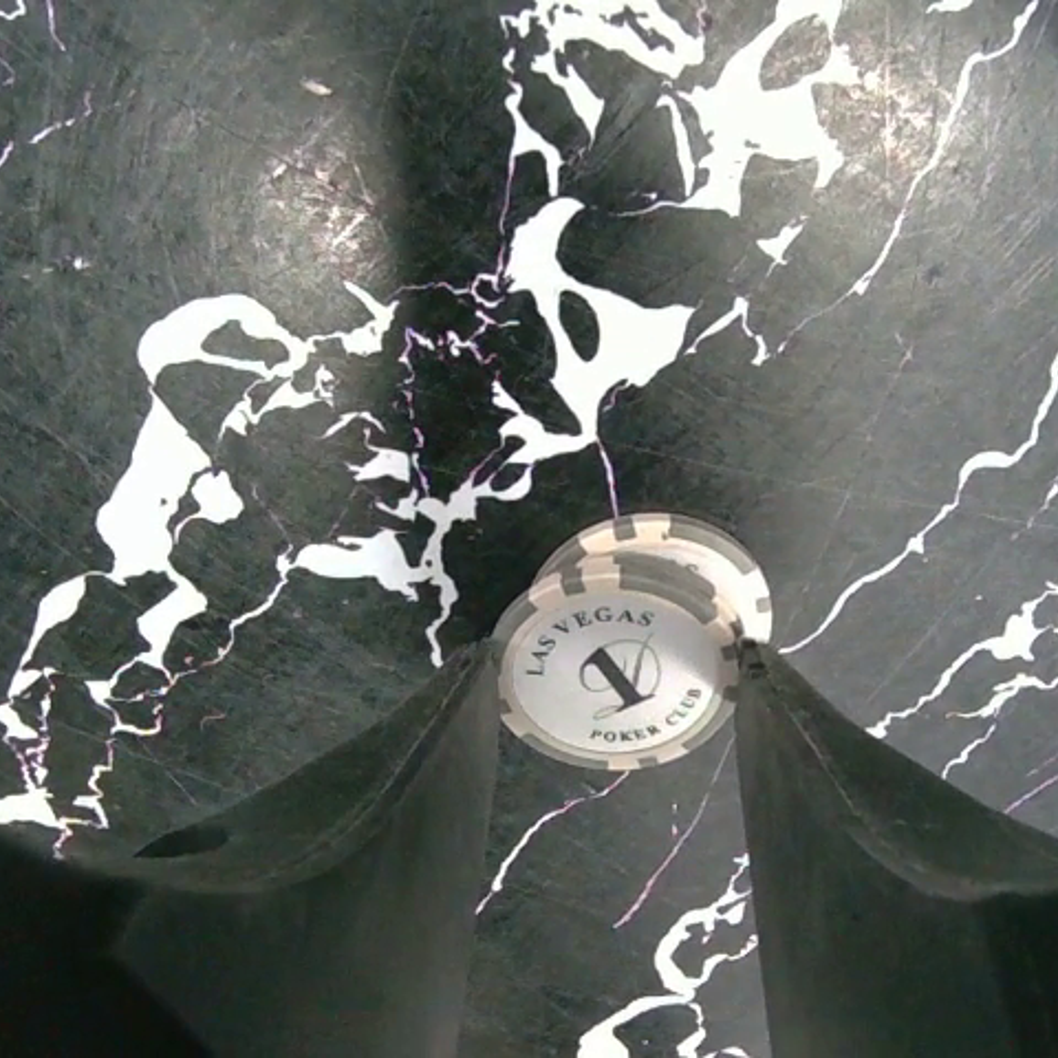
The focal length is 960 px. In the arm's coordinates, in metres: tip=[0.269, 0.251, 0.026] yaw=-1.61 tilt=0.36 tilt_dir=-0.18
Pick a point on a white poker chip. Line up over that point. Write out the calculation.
White poker chip: at (616, 638)
Going straight down, the gripper lands at: (615, 661)
Gap right in the image ≈ 0.000 m
Gap up in the image ≈ 0.006 m
Image right, in the arm's axes = (cos(yaw), sin(yaw)) = (cos(-1.61), sin(-1.61)) = (-0.039, -0.999)
Image up, in the arm's axes = (-sin(yaw), cos(yaw)) = (0.999, -0.039)
Move = gap right × image right + gap up × image up = 0.000 × (-0.039, -0.999) + 0.006 × (0.999, -0.039) = (0.006, 0.000) m
Goal = tip + move = (0.269, 0.251) + (0.006, 0.000) = (0.275, 0.251) m
Length of the move = √(0.006² + 0.000²) = 0.006 m
Lined up to begin with (within 0.02 m)? 0.006 < 0.02, so yes
